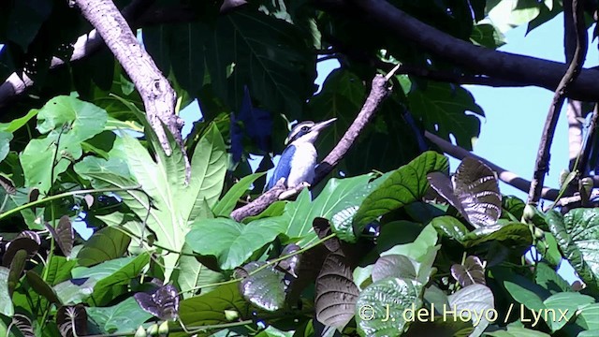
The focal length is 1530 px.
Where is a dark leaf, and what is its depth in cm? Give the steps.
Pixel: (335, 291)
Edge pixels: (335, 327), (337, 251)
Size in the image = √((337 - 335)² + (327 - 251)²) = 76 px
True size ≈ 15.0 cm
Distance = focal length · true size / size in the image = 1530 · 15.0 / 76 = 302.0 cm
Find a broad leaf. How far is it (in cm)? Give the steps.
Pixel: (231, 239)
Edge pixels: (186, 241), (284, 229)
Size in the image = √((284 - 186)² + (241 - 229)²) = 99 px
True size ≈ 20.6 cm
Distance = focal length · true size / size in the image = 1530 · 20.6 / 99 = 318.4 cm
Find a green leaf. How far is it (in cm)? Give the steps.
Pixel: (167, 187)
Edge pixels: (80, 174), (223, 180)
Size in the image = √((223 - 80)² + (180 - 174)²) = 143 px
True size ≈ 32.1 cm
Distance = focal length · true size / size in the image = 1530 · 32.1 / 143 = 343.4 cm
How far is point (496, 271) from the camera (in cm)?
313.1
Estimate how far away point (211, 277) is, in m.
3.281
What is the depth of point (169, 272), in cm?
335.8
